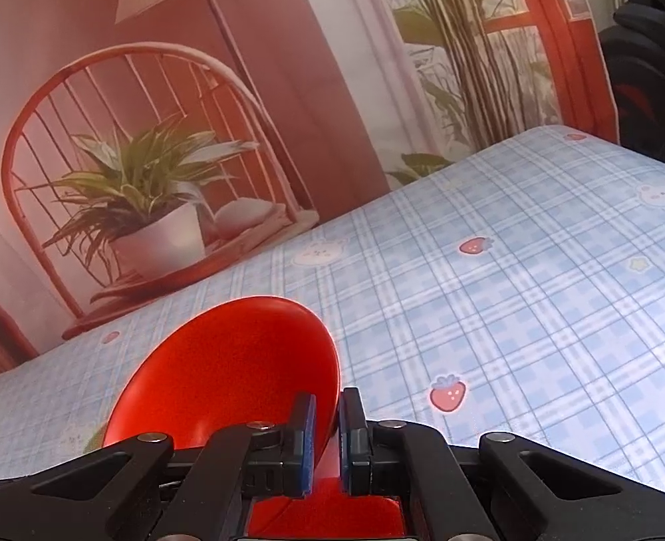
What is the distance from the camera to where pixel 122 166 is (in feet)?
2.041

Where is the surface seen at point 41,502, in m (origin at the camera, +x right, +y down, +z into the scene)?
(-0.042, 0.033, 0.057)

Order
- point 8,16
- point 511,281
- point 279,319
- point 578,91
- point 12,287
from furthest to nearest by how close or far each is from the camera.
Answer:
point 12,287, point 578,91, point 8,16, point 511,281, point 279,319

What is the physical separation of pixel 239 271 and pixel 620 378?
433 mm

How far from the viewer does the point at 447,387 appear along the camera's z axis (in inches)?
12.35

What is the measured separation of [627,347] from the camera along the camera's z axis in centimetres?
27.0

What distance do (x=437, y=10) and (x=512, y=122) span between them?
7.72 inches

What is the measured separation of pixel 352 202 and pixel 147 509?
0.661m

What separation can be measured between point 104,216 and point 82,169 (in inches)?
3.02

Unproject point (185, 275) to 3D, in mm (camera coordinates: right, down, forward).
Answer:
(-217, 7, 713)

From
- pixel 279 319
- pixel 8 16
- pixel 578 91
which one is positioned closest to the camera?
pixel 279 319

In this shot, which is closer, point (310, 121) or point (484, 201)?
point (484, 201)

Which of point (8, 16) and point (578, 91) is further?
point (578, 91)

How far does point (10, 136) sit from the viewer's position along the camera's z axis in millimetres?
568

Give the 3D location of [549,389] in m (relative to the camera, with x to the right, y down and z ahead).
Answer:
(0.132, 0.072, 0.277)

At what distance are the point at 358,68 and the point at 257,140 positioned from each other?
165mm

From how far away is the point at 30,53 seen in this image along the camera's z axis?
0.518m

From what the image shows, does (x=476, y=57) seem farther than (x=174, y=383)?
Yes

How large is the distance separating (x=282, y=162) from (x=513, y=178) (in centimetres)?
31.7

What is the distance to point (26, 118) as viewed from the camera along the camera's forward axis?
0.560 meters

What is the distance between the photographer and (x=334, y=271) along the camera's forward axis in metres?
0.486

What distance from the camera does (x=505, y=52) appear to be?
605mm

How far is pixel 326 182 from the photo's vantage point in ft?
2.268
